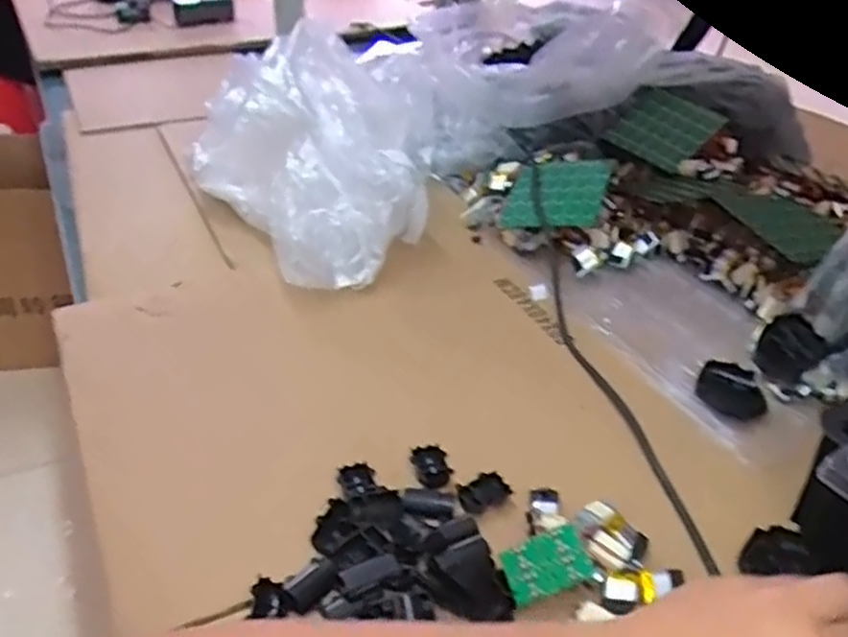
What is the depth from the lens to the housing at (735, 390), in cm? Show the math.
Opposite edges: (698, 375), (767, 407)
Real size across the view ≈ 6.6 cm
Apparent size = √((767 − 698)² + (407 − 375)²) = 76 px
Focal length ≈ 760 px
Distance from the camera = focal length × real size / apparent size = 760 × 6.6 / 76 = 66.0 cm
